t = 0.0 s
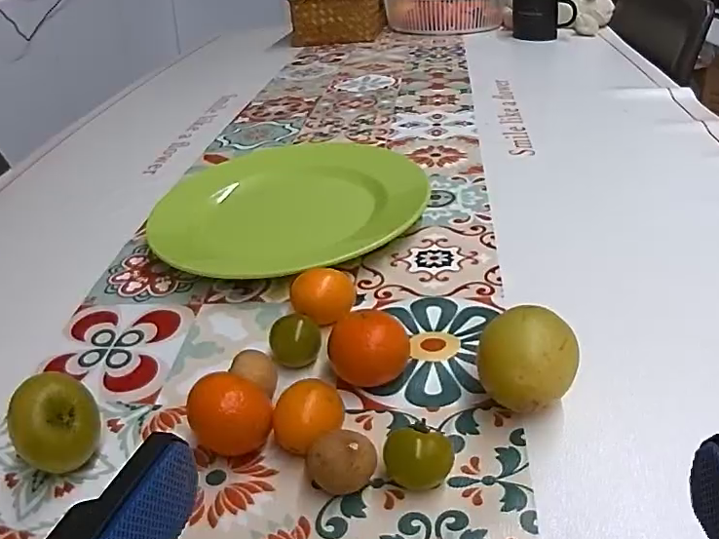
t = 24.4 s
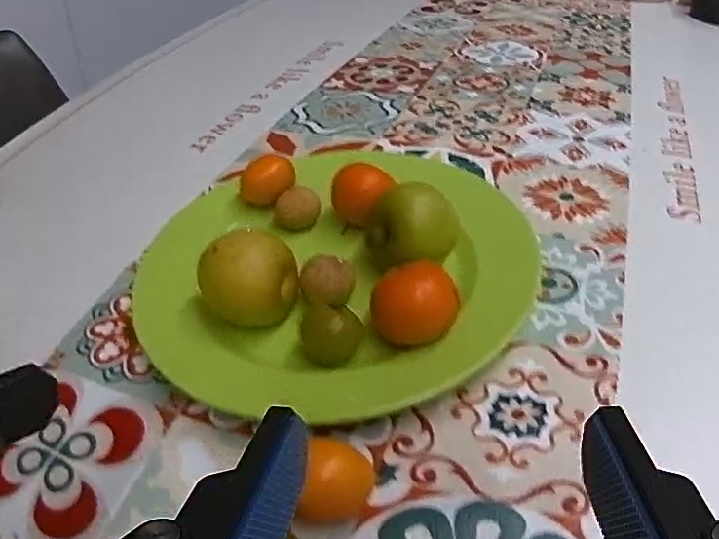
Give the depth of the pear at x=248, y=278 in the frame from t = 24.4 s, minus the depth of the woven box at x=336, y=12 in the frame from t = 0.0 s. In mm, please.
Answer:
-764
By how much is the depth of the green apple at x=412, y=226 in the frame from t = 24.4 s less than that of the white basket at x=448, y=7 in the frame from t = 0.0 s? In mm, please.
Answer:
756
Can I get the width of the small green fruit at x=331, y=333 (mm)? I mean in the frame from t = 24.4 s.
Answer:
30
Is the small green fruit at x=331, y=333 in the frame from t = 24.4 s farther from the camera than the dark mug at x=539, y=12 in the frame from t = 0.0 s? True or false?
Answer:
false
